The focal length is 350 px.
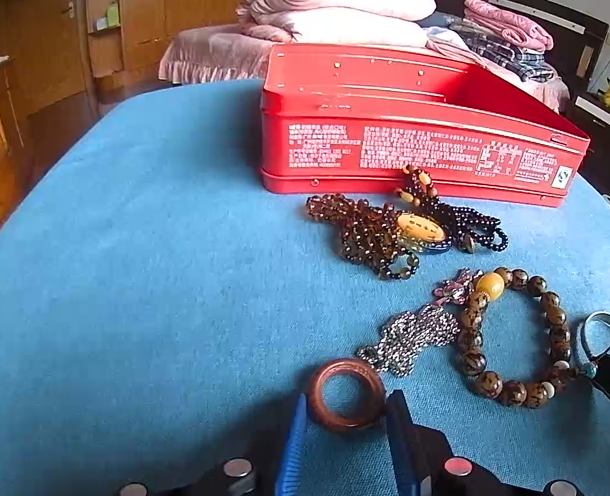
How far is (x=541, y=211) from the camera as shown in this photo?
0.229m

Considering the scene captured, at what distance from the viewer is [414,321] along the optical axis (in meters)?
0.143

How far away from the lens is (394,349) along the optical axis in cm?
13.1

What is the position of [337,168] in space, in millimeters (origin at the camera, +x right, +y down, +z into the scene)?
(19, -49, 213)

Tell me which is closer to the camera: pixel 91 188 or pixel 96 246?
pixel 96 246

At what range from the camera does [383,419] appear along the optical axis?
4.42 inches

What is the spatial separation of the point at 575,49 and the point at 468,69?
2242 millimetres

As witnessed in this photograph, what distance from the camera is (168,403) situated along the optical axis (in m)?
0.117

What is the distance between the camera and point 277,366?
0.428 ft

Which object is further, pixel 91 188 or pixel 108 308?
pixel 91 188

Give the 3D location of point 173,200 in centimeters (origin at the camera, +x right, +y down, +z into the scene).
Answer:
(-8.6, -3.3, 22.0)

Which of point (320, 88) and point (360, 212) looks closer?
point (360, 212)

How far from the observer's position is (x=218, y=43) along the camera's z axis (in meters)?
1.336

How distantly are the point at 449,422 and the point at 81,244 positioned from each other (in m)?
0.220

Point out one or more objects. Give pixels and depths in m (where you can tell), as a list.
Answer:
- brown ring [346, 400]
- blue tablecloth [145, 292]: 0.160 m

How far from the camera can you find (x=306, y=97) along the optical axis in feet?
0.599

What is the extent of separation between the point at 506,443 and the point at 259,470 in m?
0.096

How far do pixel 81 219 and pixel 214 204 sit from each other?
100 mm
